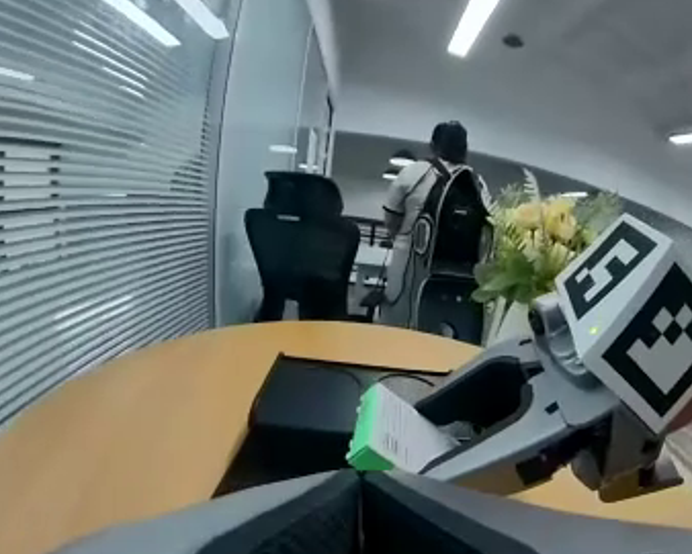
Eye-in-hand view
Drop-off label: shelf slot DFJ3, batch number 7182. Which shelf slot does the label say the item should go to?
The item should go to shelf slot DFJ3.
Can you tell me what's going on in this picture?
In an office, a gripper is by a green and white item over a round wooden table, while a person wearing a backpack stands in the background facing away.
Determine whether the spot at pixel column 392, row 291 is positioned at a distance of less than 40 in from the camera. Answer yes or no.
no
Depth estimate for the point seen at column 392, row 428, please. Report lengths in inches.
The depth is 7.2 in.
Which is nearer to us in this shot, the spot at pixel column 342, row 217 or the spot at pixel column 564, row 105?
The spot at pixel column 342, row 217 is nearer the lens.
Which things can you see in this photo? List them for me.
I can see a table, a black office chair, a person with a backpack, flowers, window blinds, a gripper, a small green and white item and a black object.
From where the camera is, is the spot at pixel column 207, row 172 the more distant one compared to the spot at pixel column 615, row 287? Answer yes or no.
yes
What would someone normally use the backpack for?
Carrying belongings on your back.
